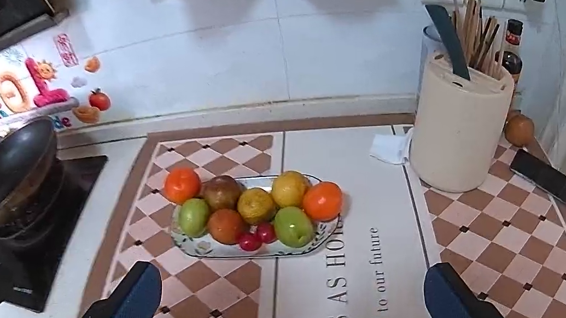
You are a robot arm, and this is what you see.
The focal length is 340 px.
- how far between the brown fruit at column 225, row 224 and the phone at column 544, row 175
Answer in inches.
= 23.6
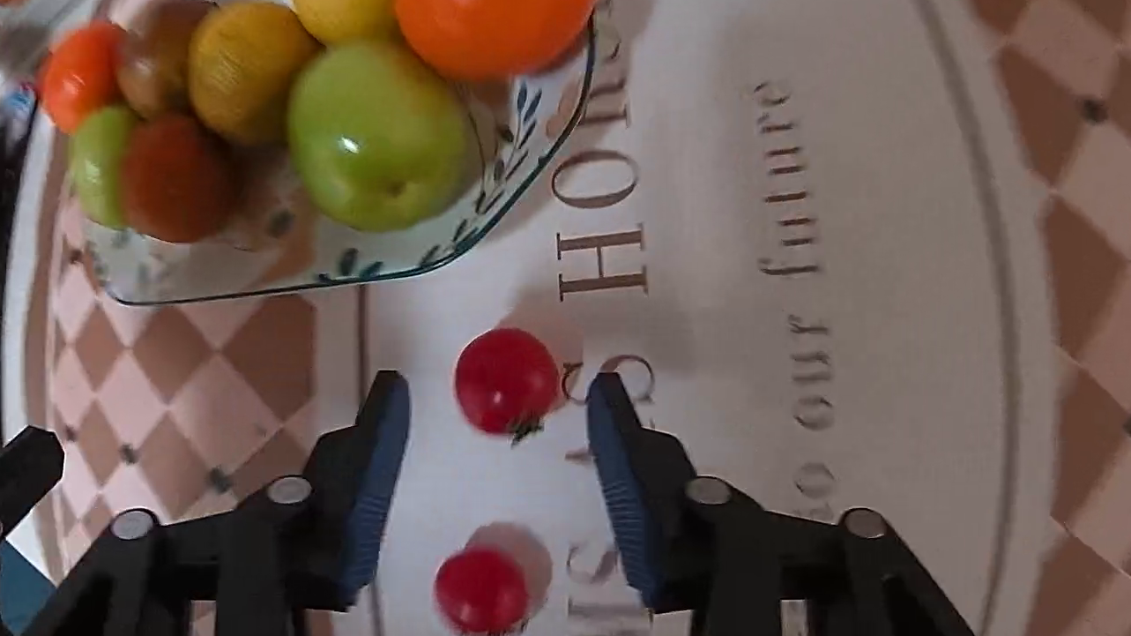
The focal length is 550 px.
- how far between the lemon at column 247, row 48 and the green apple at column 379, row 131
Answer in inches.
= 2.9
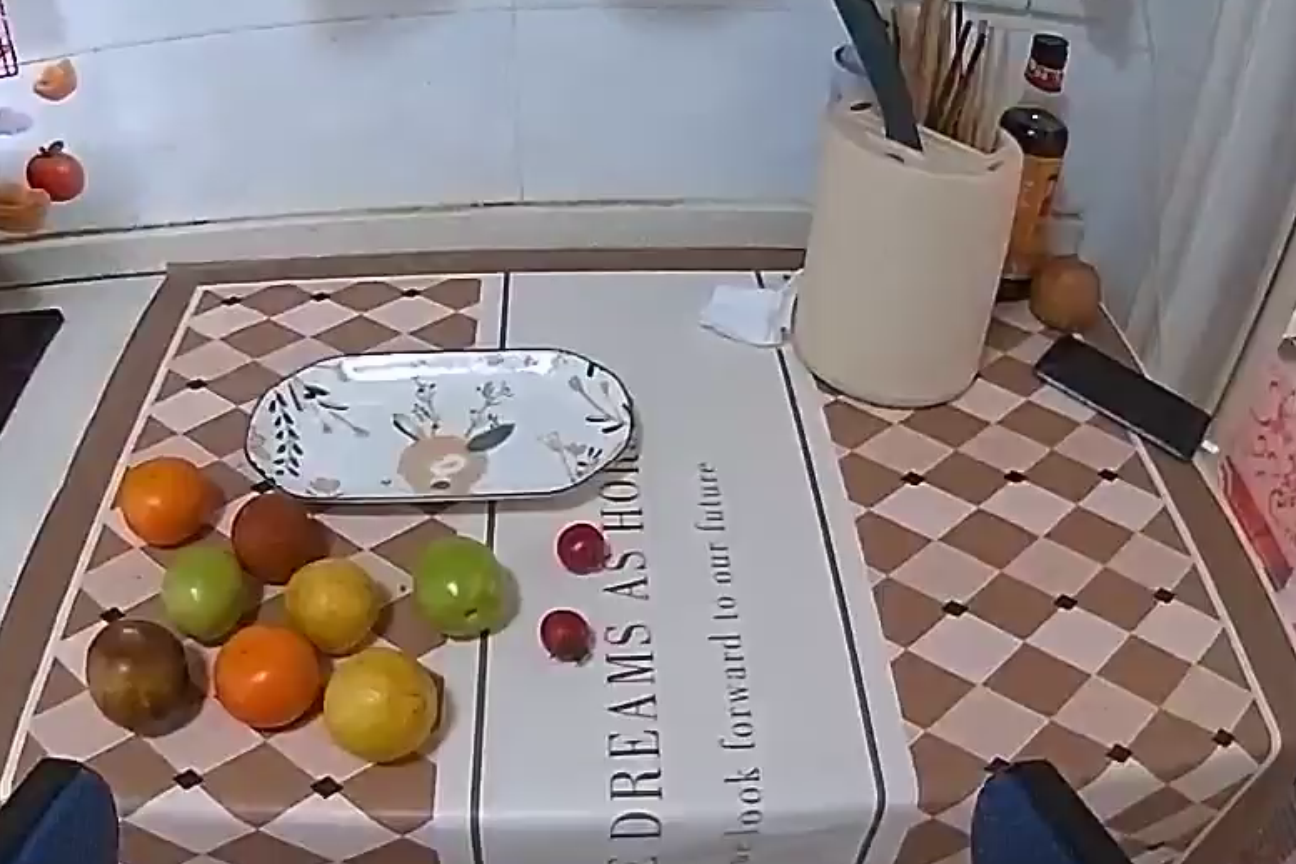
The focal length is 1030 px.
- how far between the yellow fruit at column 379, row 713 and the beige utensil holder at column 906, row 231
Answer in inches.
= 18.6
